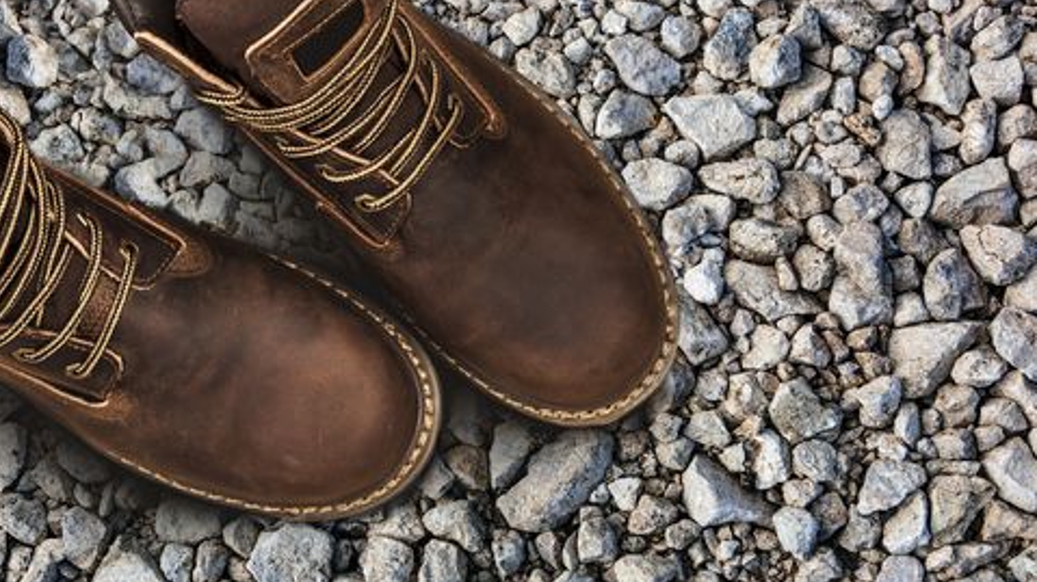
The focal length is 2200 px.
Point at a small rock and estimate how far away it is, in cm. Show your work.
Pixel: (557, 481)
Edges: (509, 524), (607, 433)
Apparent span = √((607 − 509)² + (524 − 433)²) = 134 px
Real span ≈ 5.8 cm
Depth = focal length × real span ÷ apparent span = 2200 × 5.8 ÷ 134 = 95.2 cm
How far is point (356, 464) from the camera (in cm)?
94.1
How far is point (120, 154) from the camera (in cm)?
102.5
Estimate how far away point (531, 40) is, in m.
1.025
